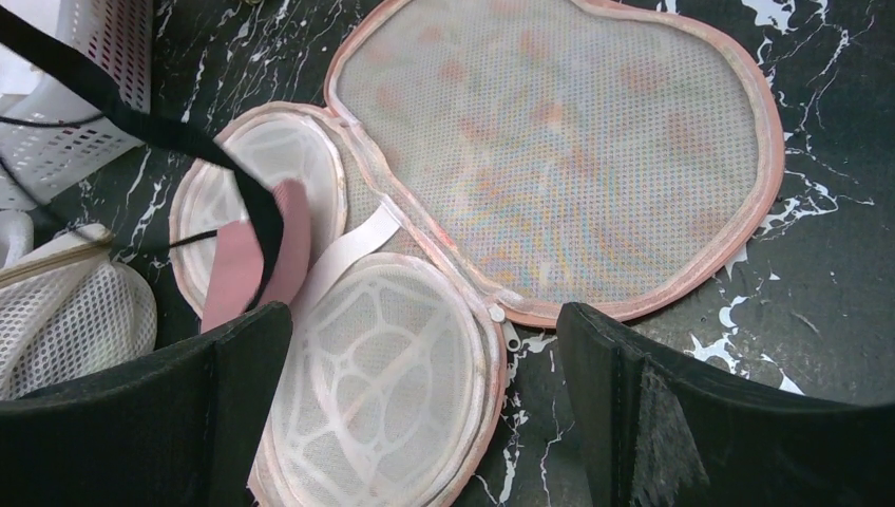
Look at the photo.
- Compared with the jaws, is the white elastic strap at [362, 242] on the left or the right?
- left
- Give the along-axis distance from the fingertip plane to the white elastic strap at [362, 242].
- 4.4 in
